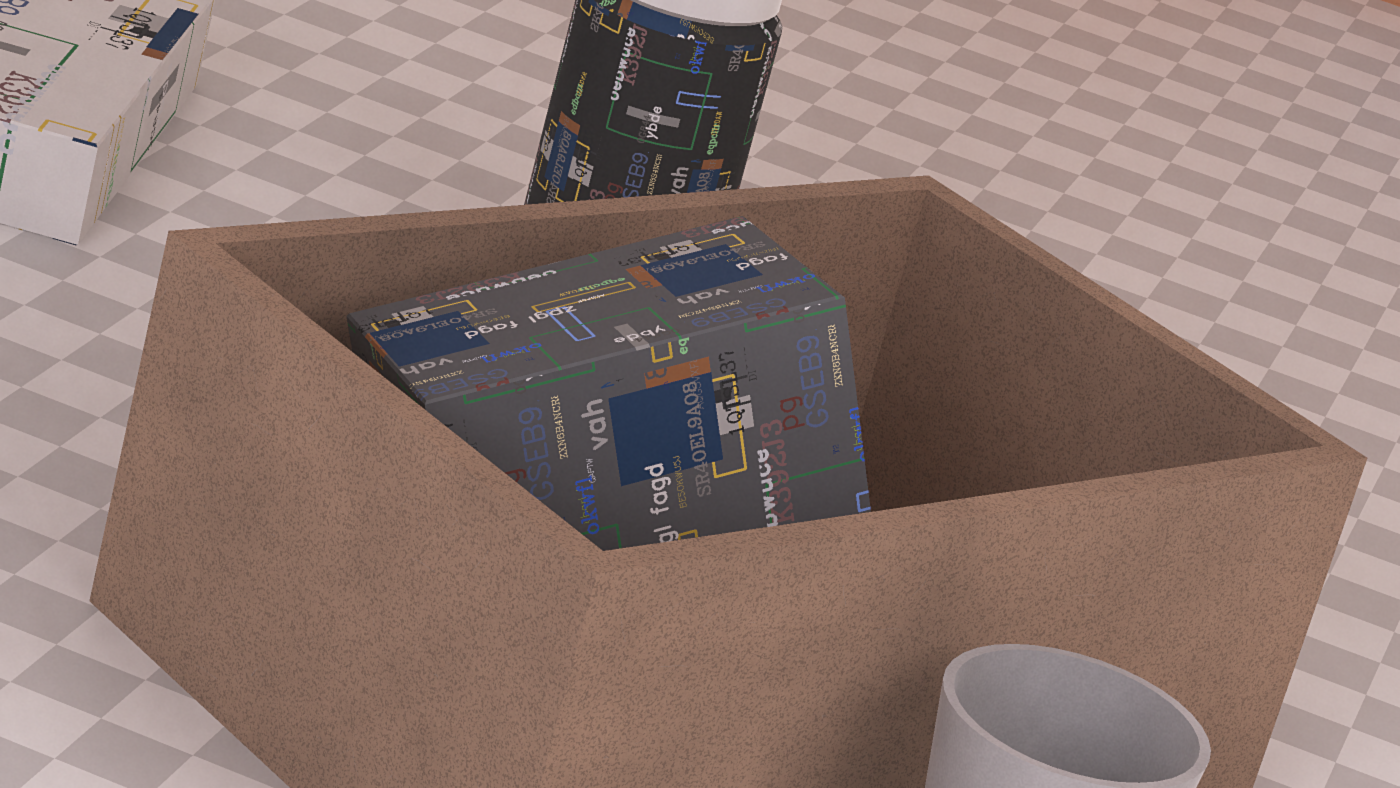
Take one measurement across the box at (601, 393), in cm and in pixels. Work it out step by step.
True size ≈ 12.0 cm
Edge pixels: (436, 418), (851, 357)
Size in pixels = √((851 − 436)² + (418 − 357)²) = 419 px
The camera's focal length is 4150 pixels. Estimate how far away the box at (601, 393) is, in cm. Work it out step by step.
Distance = focal length × true size ÷ size in pixels = 4150 × 12.0 ÷ 419 = 118.9 cm
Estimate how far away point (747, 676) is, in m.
1.09
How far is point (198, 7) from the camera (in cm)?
157.3
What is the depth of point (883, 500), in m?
1.38
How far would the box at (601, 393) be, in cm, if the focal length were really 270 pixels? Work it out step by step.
Distance = focal length × true size ÷ size in pixels = 270 × 12.0 ÷ 419 = 7.7 cm
